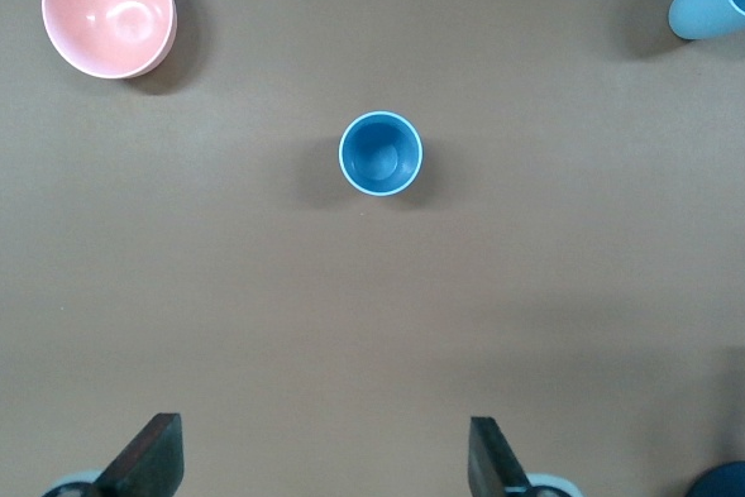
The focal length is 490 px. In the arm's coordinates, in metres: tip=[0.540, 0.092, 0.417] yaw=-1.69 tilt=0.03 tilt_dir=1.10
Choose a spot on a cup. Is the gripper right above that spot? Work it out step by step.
Cup: at (380, 144)
Where the gripper would land: (361, 264)
Error right in the image: about 0.024 m
Error up in the image: about 0.138 m
Image right, in the arm's axes = (cos(yaw), sin(yaw)) = (cos(-1.69), sin(-1.69)) = (-0.119, -0.993)
Image up, in the arm's axes = (-sin(yaw), cos(yaw)) = (0.993, -0.119)
Move = error right * image right + error up * image up = 0.024 * (-0.119, -0.993) + 0.138 * (0.993, -0.119) = (0.134, -0.040) m
Goal = tip + move = (0.540, 0.092) + (0.134, -0.040) = (0.674, 0.052) m
Length of the move = sqrt(0.134^2 + (-0.040)^2) = 0.140 m
Lined up (within 0.02 m)? 0.140 >= 0.02, so no
